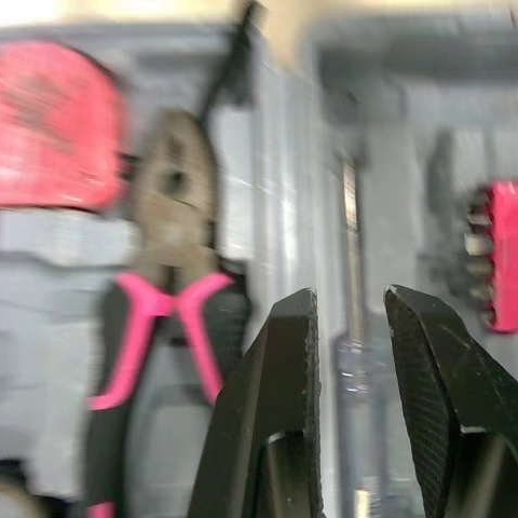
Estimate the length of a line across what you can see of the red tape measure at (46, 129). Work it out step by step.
Actual size ≈ 5.6 cm
Endpoints: (46, 41), (46, 206)
Apparent size = 206 − 41 = 165 px
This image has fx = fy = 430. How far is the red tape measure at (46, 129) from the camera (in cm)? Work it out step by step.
Depth = focal length × actual size ÷ apparent size = 430 × 5.6 ÷ 165 = 14.6 cm
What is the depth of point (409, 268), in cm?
13.8
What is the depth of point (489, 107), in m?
0.150
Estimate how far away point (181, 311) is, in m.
0.131
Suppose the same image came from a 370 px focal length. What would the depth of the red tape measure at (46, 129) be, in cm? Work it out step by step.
Depth = focal length × actual size ÷ apparent size = 370 × 5.6 ÷ 165 = 12.6 cm
